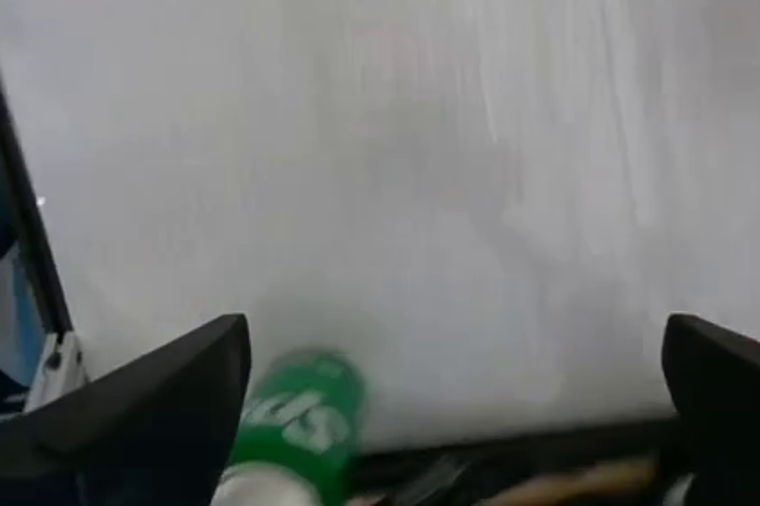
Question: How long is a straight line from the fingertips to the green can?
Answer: 16.6 cm.

